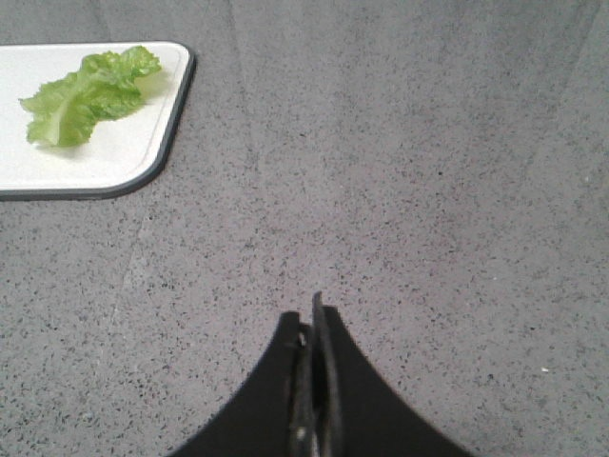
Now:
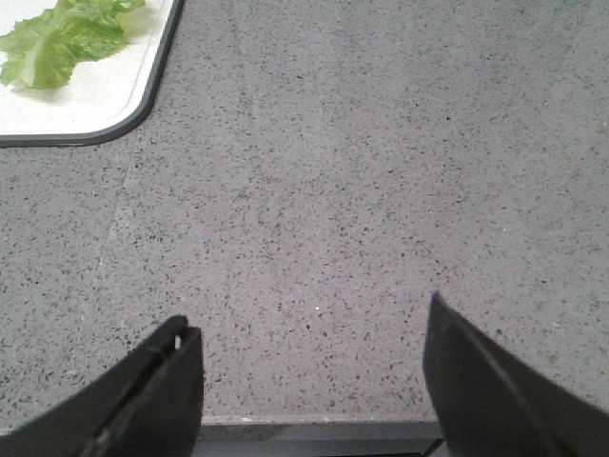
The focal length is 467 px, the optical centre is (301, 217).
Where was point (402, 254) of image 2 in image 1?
[399, 302]
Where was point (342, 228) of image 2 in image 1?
[342, 277]
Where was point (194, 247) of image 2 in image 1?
[203, 294]
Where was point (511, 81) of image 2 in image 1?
[498, 138]
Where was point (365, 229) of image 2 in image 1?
[364, 278]
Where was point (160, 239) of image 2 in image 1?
[171, 287]
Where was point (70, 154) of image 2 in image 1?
[89, 207]
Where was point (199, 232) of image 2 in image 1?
[208, 280]
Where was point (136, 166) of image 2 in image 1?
[150, 217]
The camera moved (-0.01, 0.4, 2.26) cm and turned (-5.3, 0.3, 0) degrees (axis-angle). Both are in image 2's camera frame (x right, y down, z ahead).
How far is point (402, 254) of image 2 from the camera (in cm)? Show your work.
In image 1: (399, 302)
Lens distortion: small
Corrected for the turn = (399, 302) rotated by (5.3, -0.3, 0) degrees = (395, 258)
Disparity in x = 395 - 402 = -7 px, too small to triangulate
Depth by eye ≈ 28.5 cm
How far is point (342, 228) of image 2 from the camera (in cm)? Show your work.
In image 1: (342, 277)
Lens distortion: small
Corrected for the turn = (342, 277) rotated by (5.3, -0.3, 0) degrees = (339, 233)
Disparity in y = 233 - 228 = 5 px, too small to triangulate
Depth by eye ≈ 29.8 cm
